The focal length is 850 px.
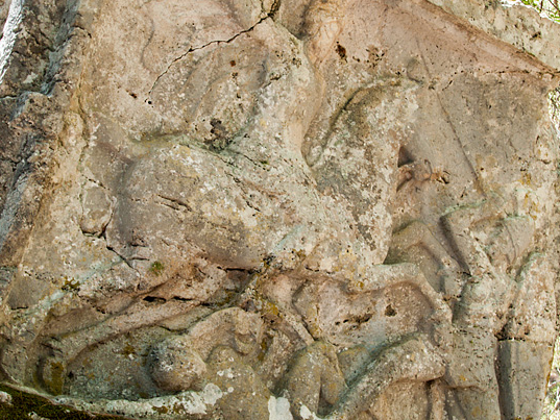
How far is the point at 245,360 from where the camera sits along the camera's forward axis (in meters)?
3.91

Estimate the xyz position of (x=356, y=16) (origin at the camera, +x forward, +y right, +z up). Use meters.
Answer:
(4.57, 0.41, 1.04)

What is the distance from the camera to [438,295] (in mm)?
4583

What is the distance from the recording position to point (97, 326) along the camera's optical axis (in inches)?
142

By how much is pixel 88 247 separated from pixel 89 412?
0.70 metres

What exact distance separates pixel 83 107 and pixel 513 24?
257cm

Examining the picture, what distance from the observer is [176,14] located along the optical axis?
4.02 metres

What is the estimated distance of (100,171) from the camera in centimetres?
372

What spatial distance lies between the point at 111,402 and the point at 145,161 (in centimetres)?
104

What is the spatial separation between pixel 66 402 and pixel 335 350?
1432 mm

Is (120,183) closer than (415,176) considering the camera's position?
Yes

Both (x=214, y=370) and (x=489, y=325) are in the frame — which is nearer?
(x=214, y=370)

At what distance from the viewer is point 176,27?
13.2ft

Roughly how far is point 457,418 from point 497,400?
0.27 meters

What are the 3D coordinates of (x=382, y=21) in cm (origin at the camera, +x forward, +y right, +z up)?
(466, 56, 103)

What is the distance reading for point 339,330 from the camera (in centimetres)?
430

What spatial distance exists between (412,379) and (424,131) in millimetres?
1405

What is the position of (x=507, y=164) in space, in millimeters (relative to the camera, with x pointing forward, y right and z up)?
(5060, 1355, 273)

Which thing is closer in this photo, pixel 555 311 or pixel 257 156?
pixel 257 156

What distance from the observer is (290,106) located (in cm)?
416

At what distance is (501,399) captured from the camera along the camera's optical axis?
4765mm
